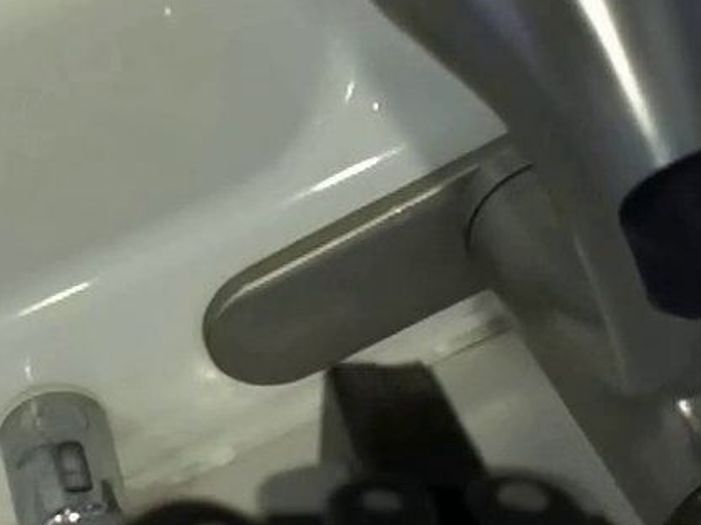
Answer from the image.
The camera's distance to the point at x=547, y=181 comes out to 21.3 cm.
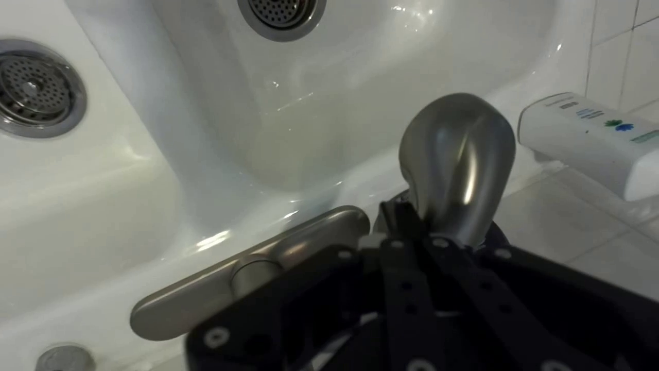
The camera's distance to the point at x=299, y=60 comes out to 51.3 cm.
